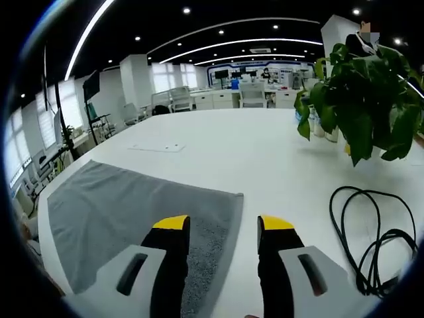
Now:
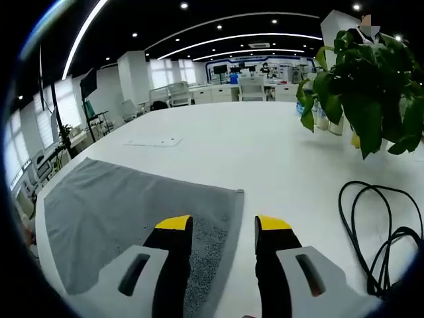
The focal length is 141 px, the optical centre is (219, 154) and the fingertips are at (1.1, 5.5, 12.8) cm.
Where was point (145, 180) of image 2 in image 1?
[152, 184]
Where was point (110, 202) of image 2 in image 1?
[118, 204]
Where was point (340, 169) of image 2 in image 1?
[334, 175]
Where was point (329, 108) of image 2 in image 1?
[324, 119]
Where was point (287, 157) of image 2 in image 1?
[284, 164]
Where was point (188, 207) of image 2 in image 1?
[193, 209]
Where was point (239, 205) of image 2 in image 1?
[239, 208]
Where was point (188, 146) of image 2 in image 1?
[191, 152]
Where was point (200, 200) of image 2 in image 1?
[204, 203]
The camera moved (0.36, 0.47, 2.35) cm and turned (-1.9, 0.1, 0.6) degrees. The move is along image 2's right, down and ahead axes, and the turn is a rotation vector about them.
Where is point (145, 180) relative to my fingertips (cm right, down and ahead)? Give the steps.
Match in image 1: (152, 184)
Lens distortion: too large to triangulate
Depth by eye ≈ 25.9 cm
Right of the camera ≈ -15.5 cm
Down from the camera ≈ 5.4 cm
From the fingertips = (right, down, depth) − fingertips = (-15.5, 5.4, 25.9) − (1.1, 5.5, 12.8) = (-16.6, -0.1, 13.1) cm
Between the fingers? no
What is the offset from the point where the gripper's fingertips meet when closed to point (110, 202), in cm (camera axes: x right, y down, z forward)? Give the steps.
Match in image 1: (118, 204)
Lens distortion: too large to triangulate
Depth by eye ≈ 20.4 cm
Right of the camera ≈ -21.7 cm
Down from the camera ≈ 9.5 cm
From the fingertips = (right, down, depth) − fingertips = (-21.7, 9.5, 20.4) − (1.1, 5.5, 12.8) = (-22.8, 4.0, 7.6) cm
Between the fingers? no
